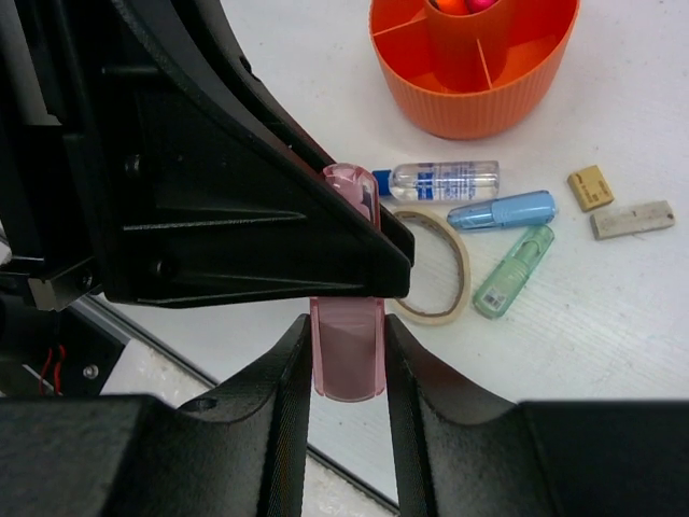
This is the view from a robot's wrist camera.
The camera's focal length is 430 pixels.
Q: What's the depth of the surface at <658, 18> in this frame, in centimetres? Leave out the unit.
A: 36.4
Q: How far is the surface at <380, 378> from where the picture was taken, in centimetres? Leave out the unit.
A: 14.5
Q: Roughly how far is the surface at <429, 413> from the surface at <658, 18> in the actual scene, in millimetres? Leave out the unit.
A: 456
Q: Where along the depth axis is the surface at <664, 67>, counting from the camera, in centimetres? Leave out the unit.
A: 35.3
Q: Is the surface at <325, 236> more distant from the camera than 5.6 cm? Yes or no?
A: yes
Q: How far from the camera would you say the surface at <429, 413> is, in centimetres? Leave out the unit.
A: 6.9
